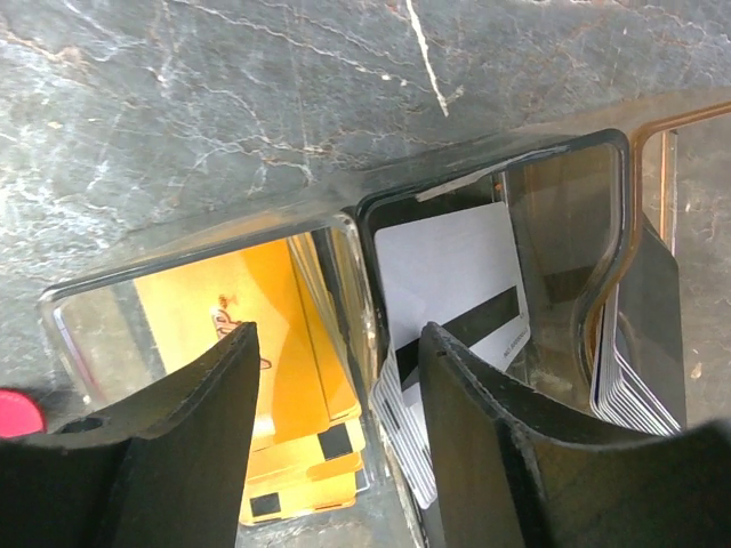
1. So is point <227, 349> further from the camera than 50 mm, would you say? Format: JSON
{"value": true}
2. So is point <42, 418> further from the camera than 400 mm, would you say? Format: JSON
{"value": false}
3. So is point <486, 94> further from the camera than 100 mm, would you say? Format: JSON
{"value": true}
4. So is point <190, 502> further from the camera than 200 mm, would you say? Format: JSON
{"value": false}
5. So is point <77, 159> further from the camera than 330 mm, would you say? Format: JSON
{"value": false}
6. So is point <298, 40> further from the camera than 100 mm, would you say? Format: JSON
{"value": true}
